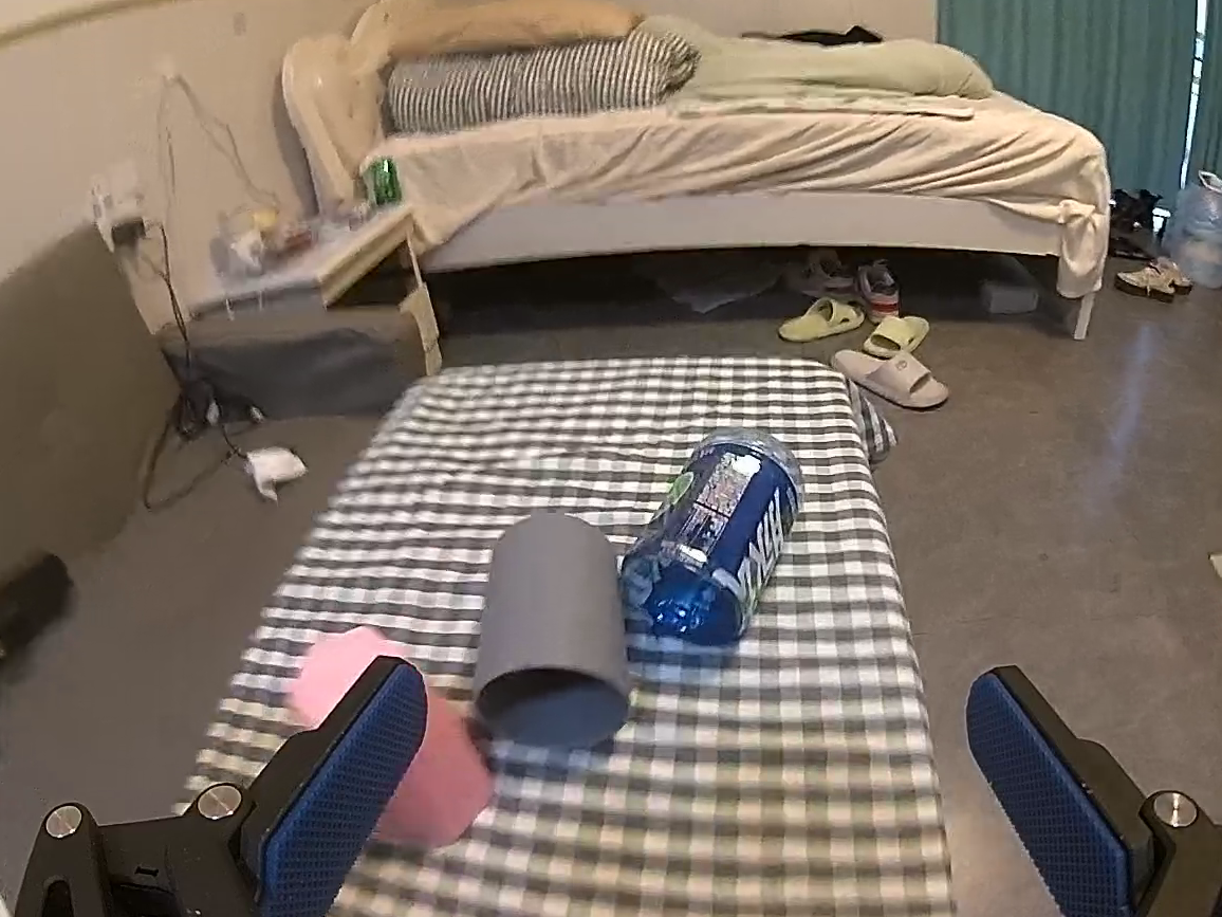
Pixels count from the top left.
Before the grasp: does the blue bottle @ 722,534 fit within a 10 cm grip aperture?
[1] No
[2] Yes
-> 2
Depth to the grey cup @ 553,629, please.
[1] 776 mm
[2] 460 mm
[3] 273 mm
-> 3
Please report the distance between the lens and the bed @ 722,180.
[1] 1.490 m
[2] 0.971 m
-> 1
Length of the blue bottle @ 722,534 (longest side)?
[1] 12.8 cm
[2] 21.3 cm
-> 1
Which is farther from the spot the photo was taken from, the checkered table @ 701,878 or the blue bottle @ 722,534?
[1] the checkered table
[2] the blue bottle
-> 2
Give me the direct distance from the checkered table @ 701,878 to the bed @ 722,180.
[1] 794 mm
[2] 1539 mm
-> 2
